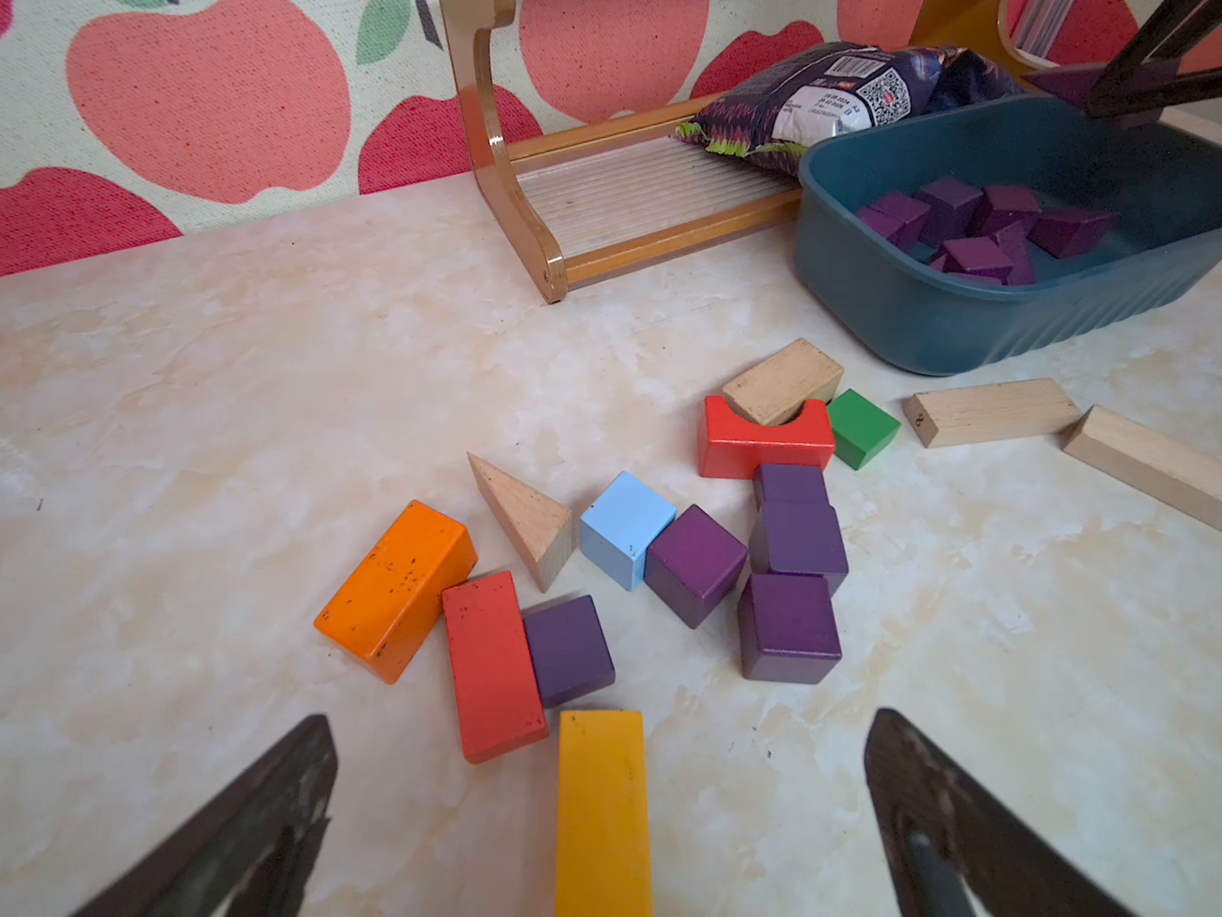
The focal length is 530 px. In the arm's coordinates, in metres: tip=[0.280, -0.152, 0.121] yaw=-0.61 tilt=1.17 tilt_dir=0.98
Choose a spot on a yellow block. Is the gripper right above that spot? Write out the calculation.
Yellow block: pixel (600, 807)
Spot straight below the gripper: (603, 811)
Error right in the image ≈ -0.001 m
Error up in the image ≈ 0.001 m
Image right, in the arm's axes = (cos(yaw), sin(yaw)) = (cos(-0.61), sin(-0.61)) = (0.820, -0.573)
Image up, in the arm's axes = (-sin(yaw), cos(yaw)) = (0.573, 0.820)
Move = error right · image right + error up · image up = -0.001 · (0.820, -0.573) + 0.001 · (0.573, 0.820) = (0.000, 0.001) m
New position = tip + move = (0.280, -0.152) + (0.000, 0.001) = (0.280, -0.151) m
Length of the move = √(0.000² + 0.001²) = 0.001 m
Lined up (within 0.02 m)? 0.001 < 0.02, so yes
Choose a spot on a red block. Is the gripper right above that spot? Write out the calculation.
Red block: pixel (490, 669)
Spot straight below the gripper: (603, 811)
Error right in the image ≈ -0.042 m
Error up in the image ≈ 0.043 m
Image right, in the arm's axes = (cos(yaw), sin(yaw)) = (cos(-0.61), sin(-0.61)) = (0.820, -0.573)
Image up, in the arm's axes = (-sin(yaw), cos(yaw)) = (0.573, 0.820)
Move = error right · image right + error up · image up = -0.042 · (0.820, -0.573) + 0.043 · (0.573, 0.820) = (-0.010, 0.059) m
New position = tip + move = (0.280, -0.152) + (-0.010, 0.059) = (0.270, -0.093) m
Length of the move = √((-0.010)² + 0.059²) = 0.060 m
Lined up (within 0.02 m)? 0.060 ≥ 0.02, so no
